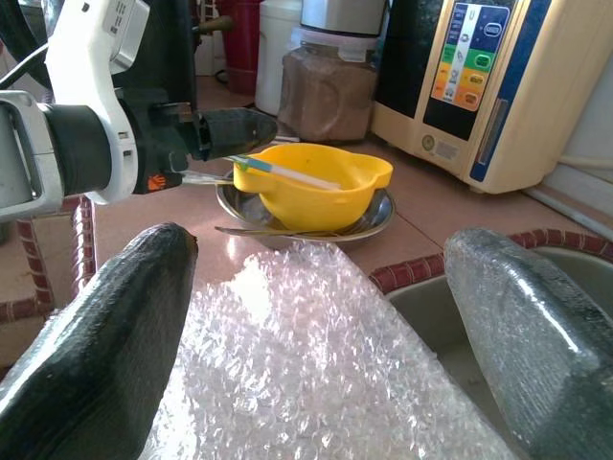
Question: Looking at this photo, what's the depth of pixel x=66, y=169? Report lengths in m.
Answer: The camera is 0.189m from pixel x=66, y=169.

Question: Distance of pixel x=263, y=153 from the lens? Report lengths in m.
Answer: I'd estimate 0.351m.

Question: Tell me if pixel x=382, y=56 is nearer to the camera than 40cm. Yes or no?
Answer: no

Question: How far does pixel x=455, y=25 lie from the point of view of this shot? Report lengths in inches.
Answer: That's 16.2in.

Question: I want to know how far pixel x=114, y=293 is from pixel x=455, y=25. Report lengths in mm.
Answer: Close to 458mm.

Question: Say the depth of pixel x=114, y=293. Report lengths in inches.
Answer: Looks like 2.6in.

